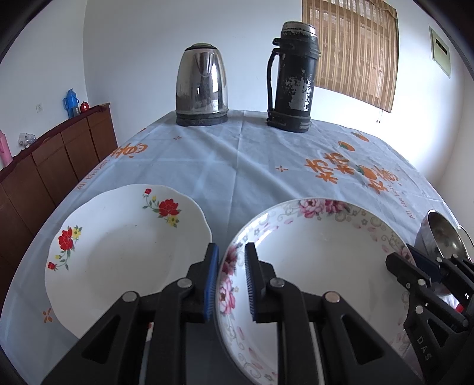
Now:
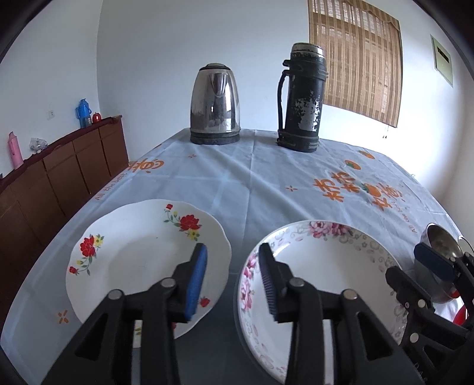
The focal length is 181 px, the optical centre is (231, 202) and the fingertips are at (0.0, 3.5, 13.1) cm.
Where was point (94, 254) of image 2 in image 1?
[72, 247]
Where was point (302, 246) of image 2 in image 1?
[292, 230]
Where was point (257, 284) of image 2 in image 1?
[242, 279]
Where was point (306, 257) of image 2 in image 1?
[297, 242]
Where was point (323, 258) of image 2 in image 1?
[317, 242]
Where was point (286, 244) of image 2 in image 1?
[273, 228]
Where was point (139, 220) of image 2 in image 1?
[118, 208]
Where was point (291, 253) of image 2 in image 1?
[279, 238]
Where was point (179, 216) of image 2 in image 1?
[158, 201]
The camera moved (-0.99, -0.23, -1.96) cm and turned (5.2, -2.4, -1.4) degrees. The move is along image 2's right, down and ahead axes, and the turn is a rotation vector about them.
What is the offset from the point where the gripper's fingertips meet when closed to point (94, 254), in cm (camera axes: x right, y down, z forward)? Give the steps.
Match in image 1: (72, 247)
Lens distortion: too large to triangulate
Depth ≈ 15.6 cm
Right of the camera ≈ -15.6 cm
Down from the camera ≈ 5.9 cm
Offset = (right, down, depth) − fingertips = (-15.6, 5.9, 15.6) − (0.0, 3.5, 13.1) = (-15.6, 2.4, 2.5) cm
Between the fingers? no
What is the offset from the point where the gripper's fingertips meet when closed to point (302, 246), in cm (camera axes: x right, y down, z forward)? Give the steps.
Match in image 1: (292, 230)
Lens distortion: small
Without the rotation = (292, 230) rotated by (-5.2, 2.4, 1.4) degrees = (301, 249)
Parallax in y = 249 − 246 = 3 px, too small to triangulate
Depth ≈ 18.0 cm
Right of the camera ≈ 7.6 cm
Down from the camera ≈ 4.7 cm
Offset = (right, down, depth) − fingertips = (7.6, 4.7, 18.0) − (0.0, 3.5, 13.1) = (7.6, 1.2, 4.9) cm
Between the fingers? no
